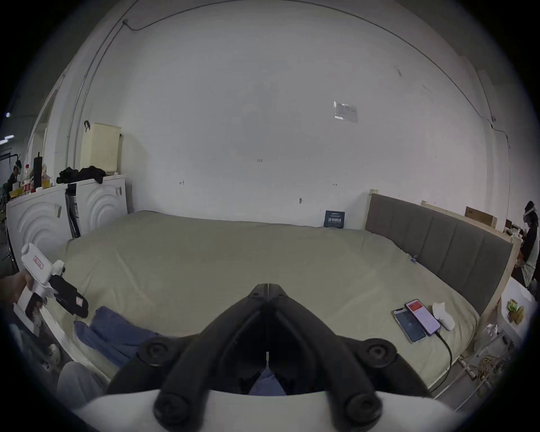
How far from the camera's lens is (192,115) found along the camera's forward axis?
1.050 m

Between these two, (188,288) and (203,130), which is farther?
(203,130)

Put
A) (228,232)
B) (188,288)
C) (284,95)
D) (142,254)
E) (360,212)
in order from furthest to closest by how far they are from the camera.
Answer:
(360,212), (284,95), (228,232), (142,254), (188,288)

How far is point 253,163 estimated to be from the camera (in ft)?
3.816

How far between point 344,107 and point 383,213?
3.007 ft

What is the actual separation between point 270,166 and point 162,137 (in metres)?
1.001

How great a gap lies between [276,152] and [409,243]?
1088mm

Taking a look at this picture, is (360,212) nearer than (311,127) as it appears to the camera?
No

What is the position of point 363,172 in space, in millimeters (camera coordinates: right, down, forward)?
(794, -370, 1181)

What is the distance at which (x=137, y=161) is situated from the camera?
1.125m

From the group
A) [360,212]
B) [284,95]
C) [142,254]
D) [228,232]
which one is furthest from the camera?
[360,212]

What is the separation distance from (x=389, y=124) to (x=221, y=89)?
152.8 centimetres

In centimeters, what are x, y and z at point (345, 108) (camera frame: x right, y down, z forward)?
(63.2, -90.5, 104.6)

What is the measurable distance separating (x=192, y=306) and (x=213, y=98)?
1395mm

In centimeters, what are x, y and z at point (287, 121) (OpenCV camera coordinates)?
(13.6, -72.5, 108.7)

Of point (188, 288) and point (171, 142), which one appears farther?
point (171, 142)

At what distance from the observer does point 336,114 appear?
1.063 meters

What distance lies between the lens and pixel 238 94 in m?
1.020

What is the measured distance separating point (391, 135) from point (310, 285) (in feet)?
4.979

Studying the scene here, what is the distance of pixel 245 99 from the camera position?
40.66 inches

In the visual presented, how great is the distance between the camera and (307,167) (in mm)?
1175

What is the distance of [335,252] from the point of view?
2.483 feet

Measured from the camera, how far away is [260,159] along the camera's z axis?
1158mm
